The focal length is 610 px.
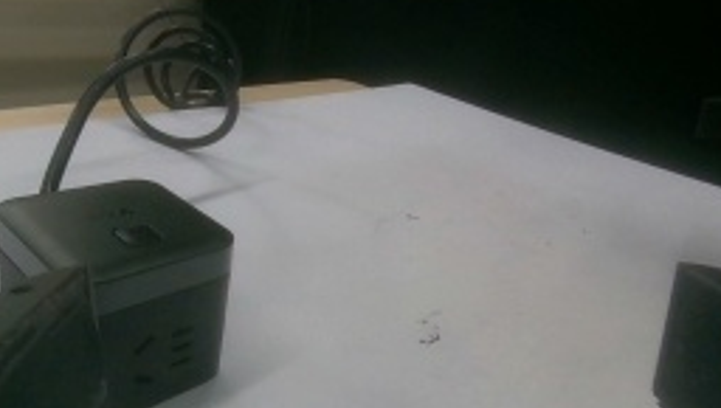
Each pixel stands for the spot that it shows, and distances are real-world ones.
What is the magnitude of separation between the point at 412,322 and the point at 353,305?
28mm

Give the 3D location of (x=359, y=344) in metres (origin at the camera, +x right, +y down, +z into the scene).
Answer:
(-0.001, 0.060, 0.254)

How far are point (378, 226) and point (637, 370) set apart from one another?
0.156 metres

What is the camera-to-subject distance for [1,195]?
0.305 meters

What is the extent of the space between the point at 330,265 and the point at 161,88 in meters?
0.280

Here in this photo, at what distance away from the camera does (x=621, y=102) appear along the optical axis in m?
0.842

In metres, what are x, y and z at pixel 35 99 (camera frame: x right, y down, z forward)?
(-0.813, -0.261, 1.485)

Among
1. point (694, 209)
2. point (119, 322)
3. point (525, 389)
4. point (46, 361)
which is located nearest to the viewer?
point (46, 361)

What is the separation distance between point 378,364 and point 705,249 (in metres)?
0.308

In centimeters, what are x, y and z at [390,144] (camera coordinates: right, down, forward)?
(2.3, -4.8, 51.6)

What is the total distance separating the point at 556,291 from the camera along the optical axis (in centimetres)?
33.7

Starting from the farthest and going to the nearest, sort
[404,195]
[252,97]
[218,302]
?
1. [252,97]
2. [404,195]
3. [218,302]

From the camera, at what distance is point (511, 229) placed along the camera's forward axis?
0.404 metres

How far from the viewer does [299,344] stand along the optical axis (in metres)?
0.245

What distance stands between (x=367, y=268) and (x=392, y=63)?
906mm

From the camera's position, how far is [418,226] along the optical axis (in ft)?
1.239

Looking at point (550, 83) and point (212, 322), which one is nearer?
point (212, 322)

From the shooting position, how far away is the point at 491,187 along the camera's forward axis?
0.473m

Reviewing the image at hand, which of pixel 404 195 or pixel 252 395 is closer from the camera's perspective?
pixel 252 395

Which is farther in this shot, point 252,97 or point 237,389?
point 252,97

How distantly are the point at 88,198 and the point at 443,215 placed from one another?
0.811 feet

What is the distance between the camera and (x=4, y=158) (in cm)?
34.4

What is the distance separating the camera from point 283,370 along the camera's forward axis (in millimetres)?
229
